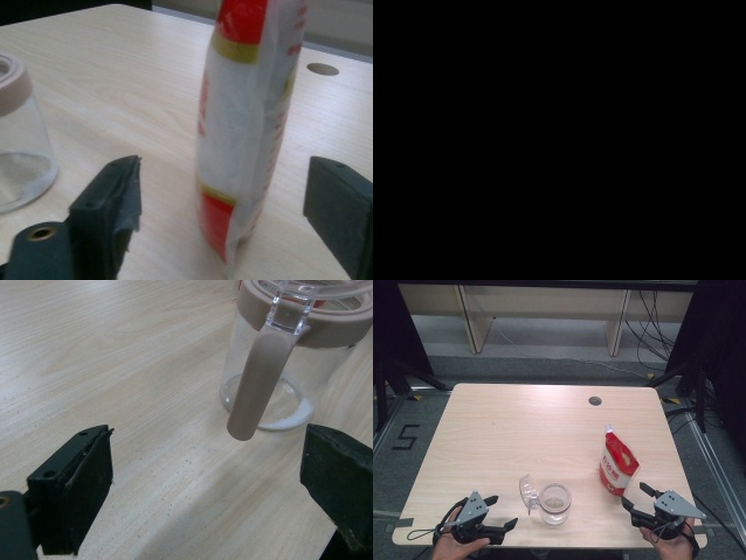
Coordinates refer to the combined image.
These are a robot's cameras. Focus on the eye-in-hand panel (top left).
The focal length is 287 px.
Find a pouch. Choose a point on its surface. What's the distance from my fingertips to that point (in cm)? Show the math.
Where the fingertips would meet: pixel (219, 172), depth ≈ 11.2 cm
Pouch: pixel (243, 116), depth ≈ 11.8 cm
Forward = object depth − fingertip depth = 11.8 − 11.2 = 0.6 cm
Right of the fingertips ≈ 1.1 cm
Down from the fingertips ≈ -2.2 cm
Straight-line distance = √(forward² + right² + down²) = √(0.6² + 1.1² + (-2.2)²) = 2.5 cm
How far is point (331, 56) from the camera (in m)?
0.462
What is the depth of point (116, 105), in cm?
33.4
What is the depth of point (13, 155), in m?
0.189
